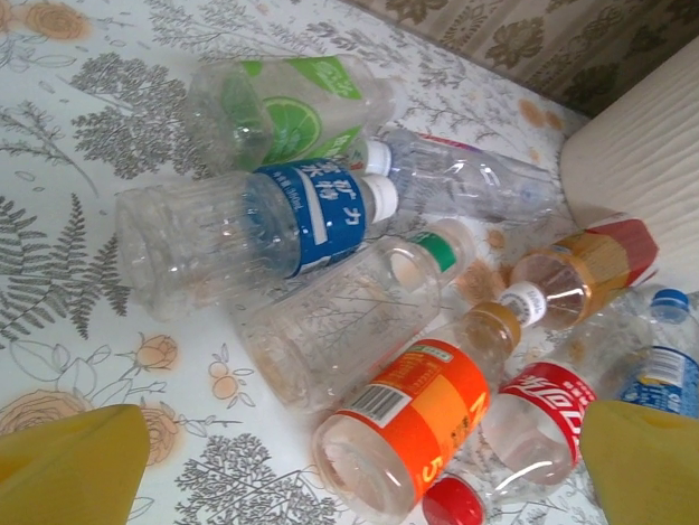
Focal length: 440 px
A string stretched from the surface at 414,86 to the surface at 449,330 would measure 0.257 m.
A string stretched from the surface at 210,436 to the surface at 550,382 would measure 0.204 m.
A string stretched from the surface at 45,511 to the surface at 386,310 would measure 0.181 m.
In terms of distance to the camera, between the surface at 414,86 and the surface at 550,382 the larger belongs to the surface at 414,86.
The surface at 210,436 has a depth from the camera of 0.218 m.
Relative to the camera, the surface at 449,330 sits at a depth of 0.265 m.
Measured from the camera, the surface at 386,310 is 0.233 m away.
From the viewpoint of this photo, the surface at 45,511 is 0.065 m away.
